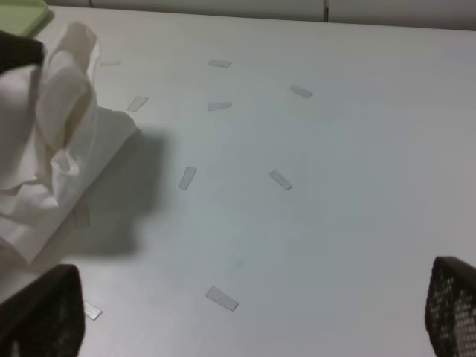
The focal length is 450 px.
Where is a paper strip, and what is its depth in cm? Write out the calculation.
Position in the image: (216, 295)
Edges: (209, 290), (235, 308)
Span in the image = sqrt((235 - 209)**2 + (308 - 290)**2) = 32 px
True span ~ 2.9 cm
Depth = focal length * true span / span in the image = 450 * 2.9 / 32 = 40.8 cm
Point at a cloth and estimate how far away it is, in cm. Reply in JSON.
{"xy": [60, 139], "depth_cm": 40.2}
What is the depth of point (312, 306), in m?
0.38
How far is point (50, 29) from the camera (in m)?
0.74
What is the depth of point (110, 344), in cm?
37.4
